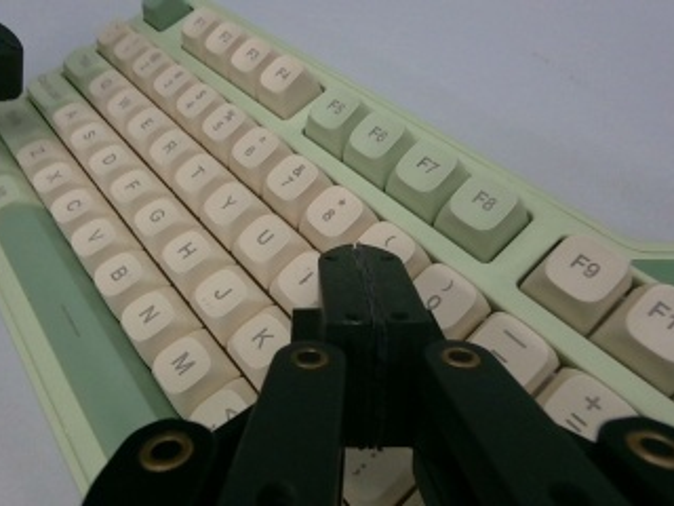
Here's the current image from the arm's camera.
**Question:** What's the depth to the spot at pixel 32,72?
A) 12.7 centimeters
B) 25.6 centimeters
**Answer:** B) 25.6 centimeters

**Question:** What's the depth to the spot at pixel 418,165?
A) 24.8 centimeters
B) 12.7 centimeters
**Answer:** B) 12.7 centimeters

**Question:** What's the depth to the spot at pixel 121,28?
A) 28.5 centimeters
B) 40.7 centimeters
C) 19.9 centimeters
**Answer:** C) 19.9 centimeters

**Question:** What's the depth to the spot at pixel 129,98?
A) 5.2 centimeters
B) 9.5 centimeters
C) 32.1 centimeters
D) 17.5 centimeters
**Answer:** D) 17.5 centimeters

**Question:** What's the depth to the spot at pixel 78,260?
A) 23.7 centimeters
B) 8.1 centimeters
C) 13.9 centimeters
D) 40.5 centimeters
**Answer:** C) 13.9 centimeters

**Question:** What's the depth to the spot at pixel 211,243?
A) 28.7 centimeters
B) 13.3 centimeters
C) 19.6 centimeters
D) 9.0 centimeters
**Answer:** B) 13.3 centimeters

